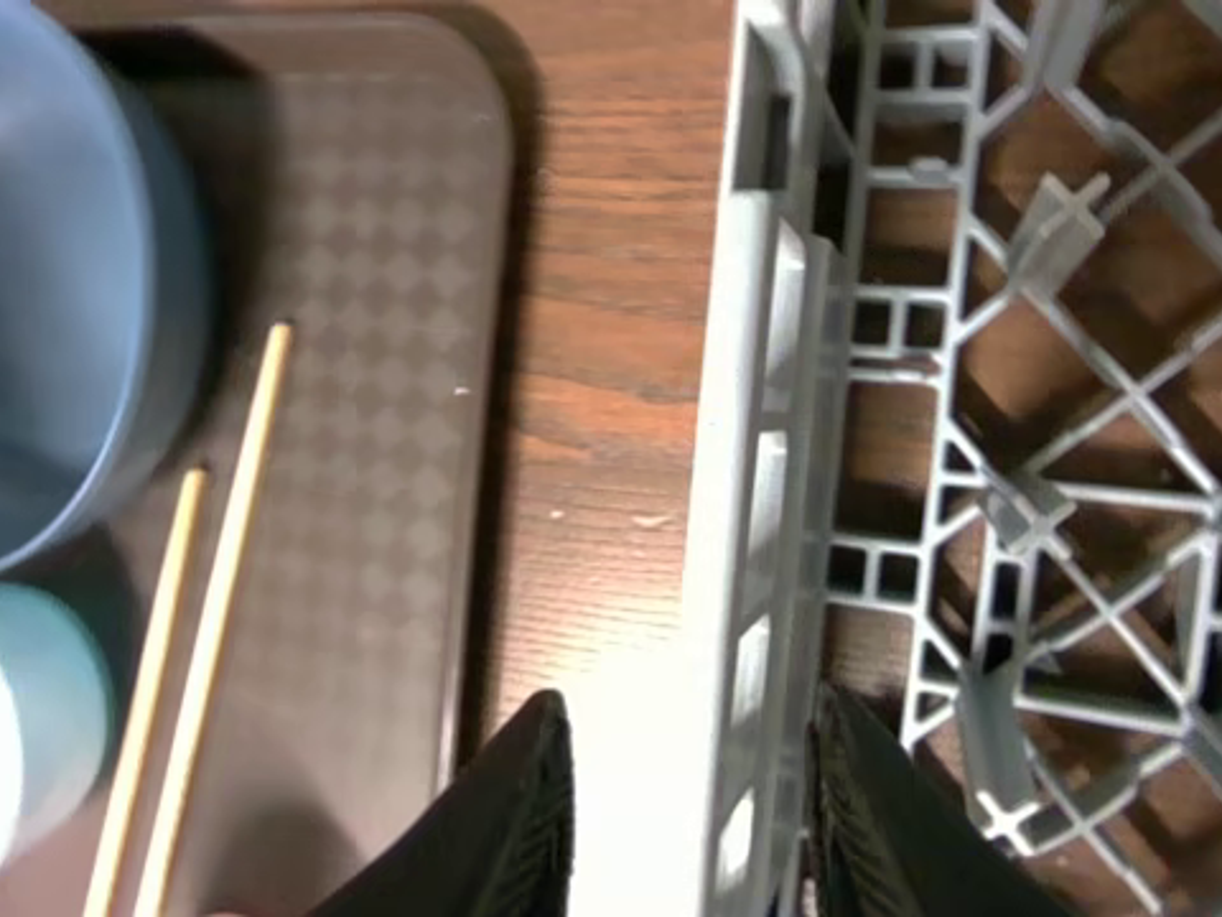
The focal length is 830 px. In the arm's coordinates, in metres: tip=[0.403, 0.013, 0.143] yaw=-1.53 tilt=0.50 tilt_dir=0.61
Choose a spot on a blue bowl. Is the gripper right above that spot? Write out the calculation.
Blue bowl: at (39, 306)
Spot straight below the gripper: (795, 604)
Gap right in the image ≈ -0.313 m
Gap up in the image ≈ 0.090 m
Image right, in the arm's axes = (cos(yaw), sin(yaw)) = (cos(-1.53), sin(-1.53)) = (0.041, -0.999)
Image up, in the arm's axes = (-sin(yaw), cos(yaw)) = (0.999, 0.041)
Move = gap right × image right + gap up × image up = -0.313 × (0.041, -0.999) + 0.090 × (0.999, 0.041) = (0.077, 0.316) m
Target = tip + move = (0.403, 0.013) + (0.077, 0.316) = (0.480, 0.329) m
Length of the move = √(0.077² + 0.316²) = 0.325 m
Lined up (within 0.02 m)? 0.325 ≥ 0.02, so no
